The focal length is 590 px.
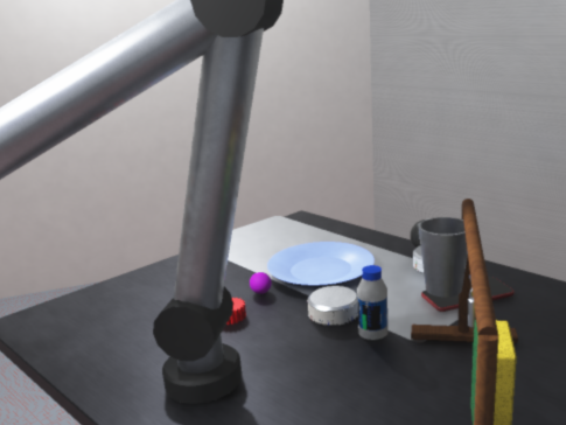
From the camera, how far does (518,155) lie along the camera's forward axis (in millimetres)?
1354

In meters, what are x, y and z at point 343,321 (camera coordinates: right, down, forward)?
(0.099, 0.176, 0.940)

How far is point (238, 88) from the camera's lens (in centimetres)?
66.4

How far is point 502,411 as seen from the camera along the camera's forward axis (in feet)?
1.887

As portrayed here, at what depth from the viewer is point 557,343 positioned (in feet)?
2.741

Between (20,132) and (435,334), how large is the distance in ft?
2.007

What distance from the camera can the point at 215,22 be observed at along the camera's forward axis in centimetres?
62.7

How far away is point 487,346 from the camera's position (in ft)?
1.554

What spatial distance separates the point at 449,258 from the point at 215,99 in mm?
356

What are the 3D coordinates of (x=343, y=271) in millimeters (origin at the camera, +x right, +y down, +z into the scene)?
(119, 115, 1136)

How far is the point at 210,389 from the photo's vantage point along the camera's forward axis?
2.558 feet

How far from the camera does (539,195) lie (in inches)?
52.68

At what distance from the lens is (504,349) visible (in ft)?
1.858

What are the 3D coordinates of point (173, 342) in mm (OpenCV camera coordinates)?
(-138, 166, 770)
